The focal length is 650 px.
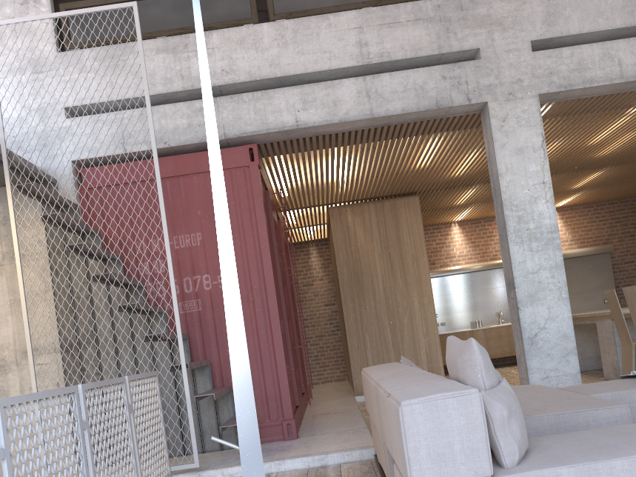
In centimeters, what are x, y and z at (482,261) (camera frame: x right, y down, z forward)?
(367, 53, 1453)

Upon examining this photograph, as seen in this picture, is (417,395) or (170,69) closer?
(417,395)

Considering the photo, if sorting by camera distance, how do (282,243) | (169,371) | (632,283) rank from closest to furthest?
(169,371) → (282,243) → (632,283)

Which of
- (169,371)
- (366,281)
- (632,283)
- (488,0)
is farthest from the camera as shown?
(632,283)

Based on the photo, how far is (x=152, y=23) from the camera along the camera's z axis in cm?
718

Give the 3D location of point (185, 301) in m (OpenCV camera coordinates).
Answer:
(-1.38, 0.65, 6.73)

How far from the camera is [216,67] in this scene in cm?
698

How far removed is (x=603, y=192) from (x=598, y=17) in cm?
729

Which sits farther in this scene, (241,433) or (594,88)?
(594,88)

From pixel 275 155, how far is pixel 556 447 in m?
5.65

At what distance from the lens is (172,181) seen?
693 cm

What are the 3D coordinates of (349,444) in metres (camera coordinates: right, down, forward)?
(0.28, 1.85, 5.66)

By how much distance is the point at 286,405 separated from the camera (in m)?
6.53

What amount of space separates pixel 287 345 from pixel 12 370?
2.98 m

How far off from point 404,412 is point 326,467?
306 cm

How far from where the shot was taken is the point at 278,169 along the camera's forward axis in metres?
8.38

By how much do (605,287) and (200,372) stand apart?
10.5 metres

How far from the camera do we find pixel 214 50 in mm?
7011

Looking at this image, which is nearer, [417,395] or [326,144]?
[417,395]

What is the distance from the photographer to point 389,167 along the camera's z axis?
8992 mm

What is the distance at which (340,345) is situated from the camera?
46.9 ft

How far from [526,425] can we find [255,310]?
11.6 ft

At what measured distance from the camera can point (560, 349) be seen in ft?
21.2
